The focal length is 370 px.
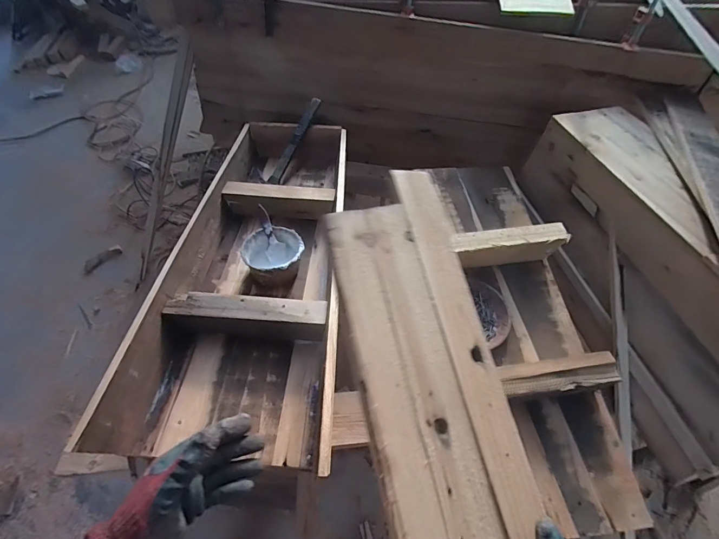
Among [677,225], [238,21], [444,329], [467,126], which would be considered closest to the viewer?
[444,329]

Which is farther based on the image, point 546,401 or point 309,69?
point 309,69

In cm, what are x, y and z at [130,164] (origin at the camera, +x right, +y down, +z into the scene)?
(-123.6, -56.9, 200.7)

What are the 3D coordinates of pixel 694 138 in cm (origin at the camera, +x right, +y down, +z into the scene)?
(91.3, -35.8, 101.3)

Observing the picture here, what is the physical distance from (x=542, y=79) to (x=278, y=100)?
955 mm

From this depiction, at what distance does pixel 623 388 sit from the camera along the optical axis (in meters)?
0.944

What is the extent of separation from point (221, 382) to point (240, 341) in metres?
0.094

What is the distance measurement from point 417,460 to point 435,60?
133.4 cm

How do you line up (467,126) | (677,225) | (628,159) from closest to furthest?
1. (677,225)
2. (628,159)
3. (467,126)

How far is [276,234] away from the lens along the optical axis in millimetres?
899

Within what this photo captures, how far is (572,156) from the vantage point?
106.7 centimetres

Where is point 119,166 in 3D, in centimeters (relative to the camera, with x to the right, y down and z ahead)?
(-140.9, -60.3, 218.4)

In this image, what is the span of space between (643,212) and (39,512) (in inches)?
81.03

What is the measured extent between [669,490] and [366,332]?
1533mm

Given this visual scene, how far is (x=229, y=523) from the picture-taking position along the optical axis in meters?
1.338

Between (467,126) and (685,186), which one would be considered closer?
(685,186)

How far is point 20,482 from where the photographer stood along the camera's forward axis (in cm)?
132.5

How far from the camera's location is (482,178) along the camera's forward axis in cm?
110.9

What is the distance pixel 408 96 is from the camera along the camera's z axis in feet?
4.577

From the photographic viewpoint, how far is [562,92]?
1.275 m

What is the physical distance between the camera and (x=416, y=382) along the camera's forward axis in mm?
468

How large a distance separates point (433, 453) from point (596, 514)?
455 mm
